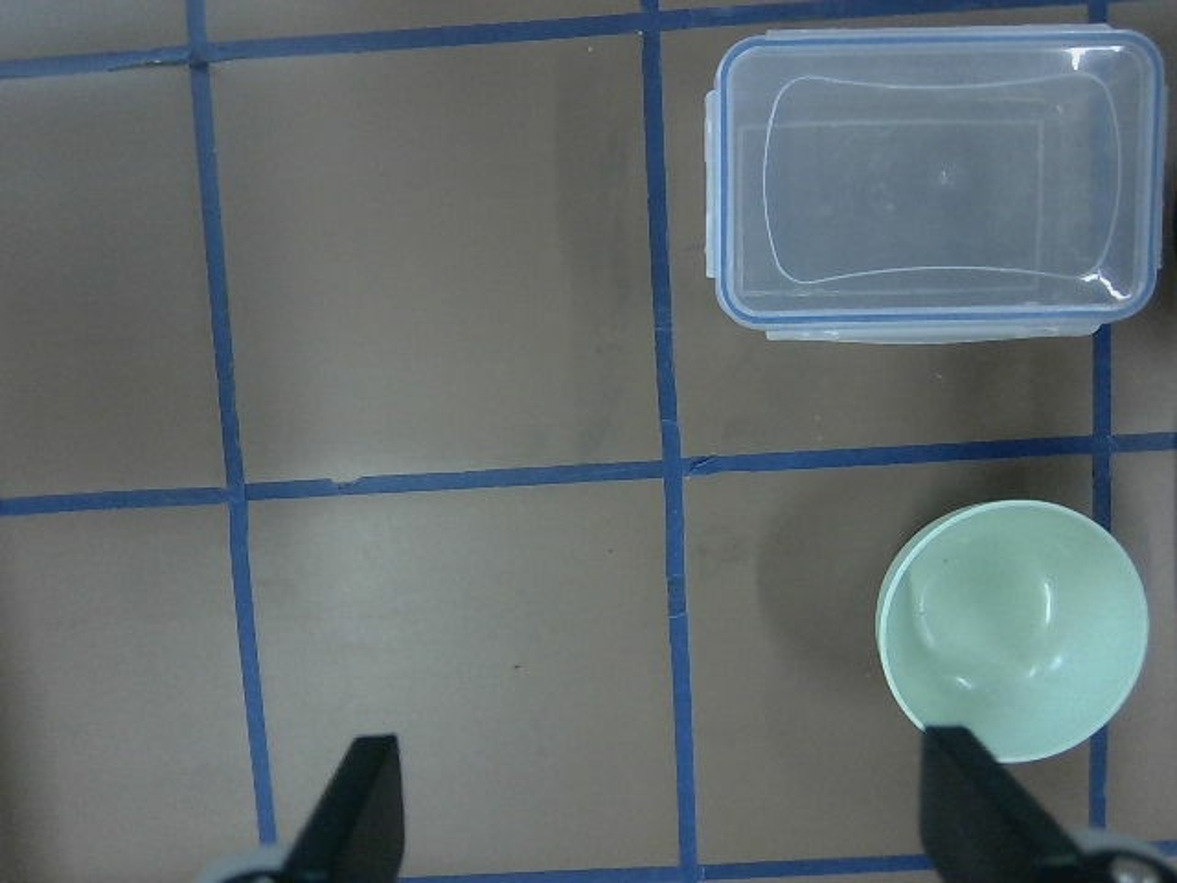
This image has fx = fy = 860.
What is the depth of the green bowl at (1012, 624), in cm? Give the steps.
Actual span ≈ 13.7 cm
Edge pixels: (887, 573), (1134, 676)
Apparent span = √((1134 − 887)² + (676 − 573)²) = 268 px
Depth = focal length × actual span / apparent span = 860 × 13.7 / 268 = 44.0 cm
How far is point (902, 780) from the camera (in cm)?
49.3
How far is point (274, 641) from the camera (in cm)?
49.1
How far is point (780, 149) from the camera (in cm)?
38.5
